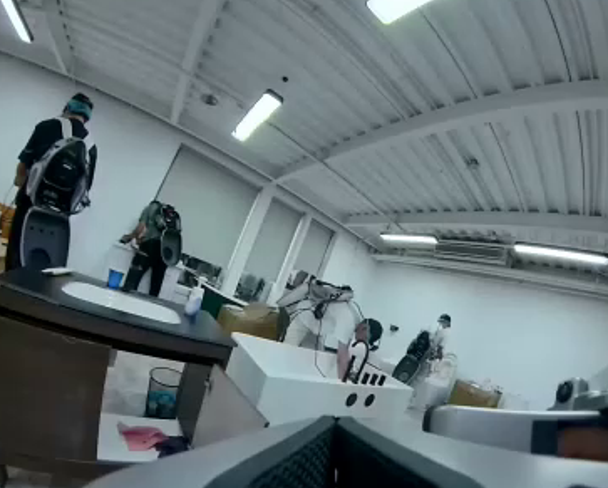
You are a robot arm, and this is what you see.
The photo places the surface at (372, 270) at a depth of 5.6 m.
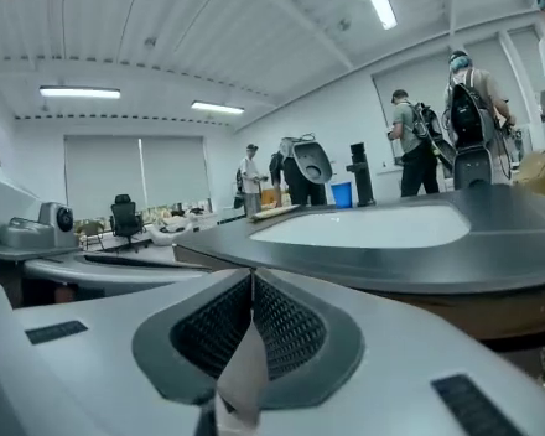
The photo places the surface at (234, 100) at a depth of 3.5 m.
